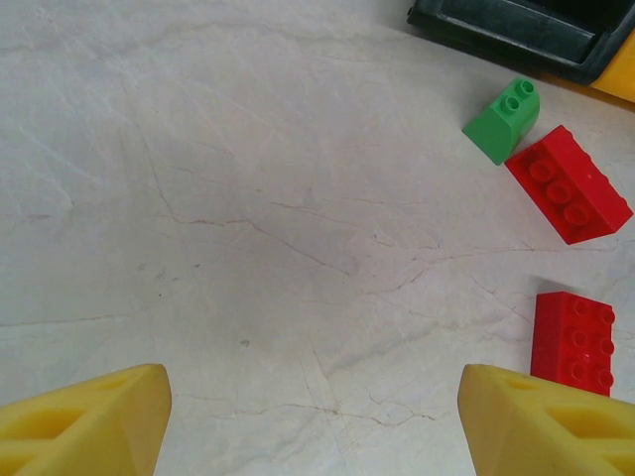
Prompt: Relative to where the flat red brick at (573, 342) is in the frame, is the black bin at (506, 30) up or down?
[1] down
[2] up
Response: [2] up

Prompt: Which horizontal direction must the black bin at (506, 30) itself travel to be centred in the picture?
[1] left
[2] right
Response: [1] left

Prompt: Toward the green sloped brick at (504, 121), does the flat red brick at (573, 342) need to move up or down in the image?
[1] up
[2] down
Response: [1] up

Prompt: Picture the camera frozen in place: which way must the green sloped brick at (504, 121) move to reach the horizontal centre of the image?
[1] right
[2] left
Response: [2] left

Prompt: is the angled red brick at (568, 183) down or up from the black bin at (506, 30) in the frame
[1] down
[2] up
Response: [1] down

